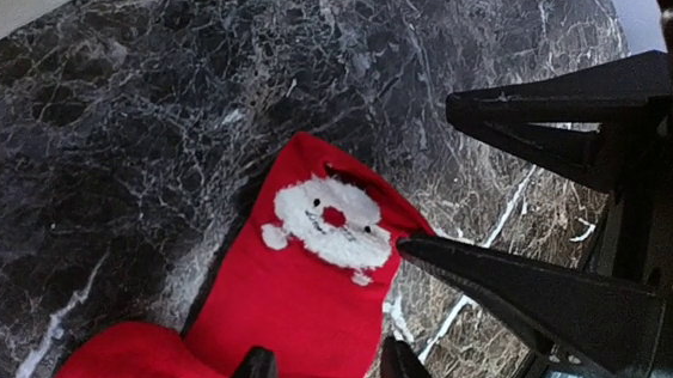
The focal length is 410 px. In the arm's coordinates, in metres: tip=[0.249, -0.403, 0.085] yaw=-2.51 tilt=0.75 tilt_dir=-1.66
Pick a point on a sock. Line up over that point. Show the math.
Sock: pixel (301, 284)
Where the gripper would land: (238, 299)
Offset right in the image ≈ 0.027 m
Offset up in the image ≈ 0.004 m
Image right, in the arm's axes = (cos(yaw), sin(yaw)) = (cos(-2.51), sin(-2.51)) = (-0.807, -0.590)
Image up, in the arm's axes = (-sin(yaw), cos(yaw)) = (0.590, -0.807)
Move = offset right * image right + offset up * image up = 0.027 * (-0.807, -0.590) + 0.004 * (0.590, -0.807) = (-0.019, -0.019) m
Goal = tip + move = (0.249, -0.403) + (-0.019, -0.019) = (0.230, -0.422) m
Distance to move = sqrt((-0.019)^2 + (-0.019)^2) = 0.027 m
Already lined up (within 0.02 m)? 0.027 >= 0.02, so no
